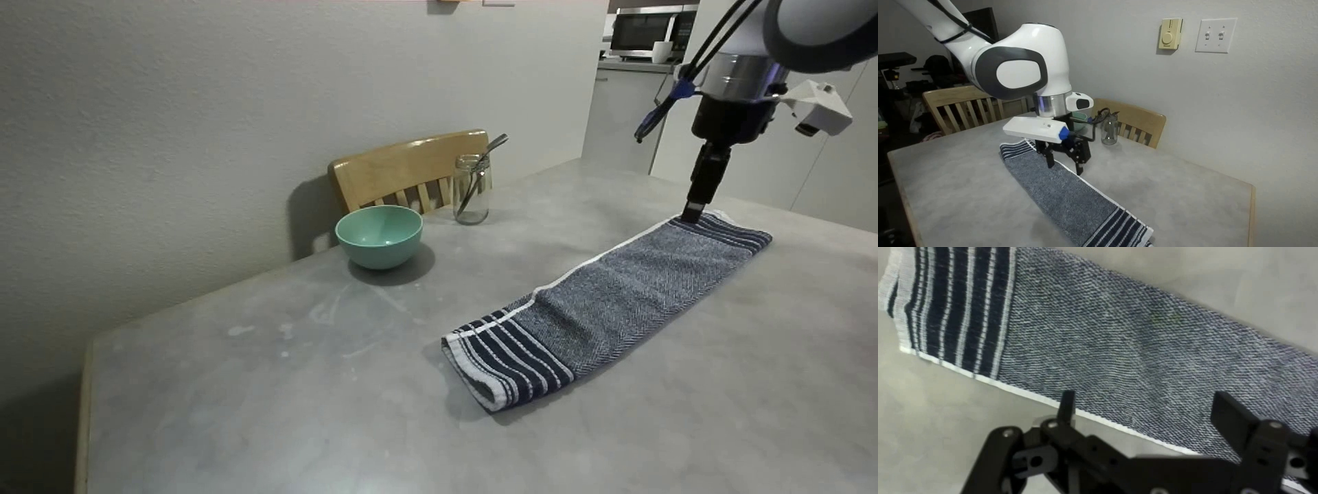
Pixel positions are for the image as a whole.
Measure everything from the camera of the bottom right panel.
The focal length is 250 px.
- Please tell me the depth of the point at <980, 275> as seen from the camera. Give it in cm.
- 25.5 centimetres
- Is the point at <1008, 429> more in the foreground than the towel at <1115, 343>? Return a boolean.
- True
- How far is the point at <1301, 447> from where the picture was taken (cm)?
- 11.0 centimetres
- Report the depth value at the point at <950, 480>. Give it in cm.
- 36.3 centimetres
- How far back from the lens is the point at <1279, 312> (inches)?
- 9.7 inches
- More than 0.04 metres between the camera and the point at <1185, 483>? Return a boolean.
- True
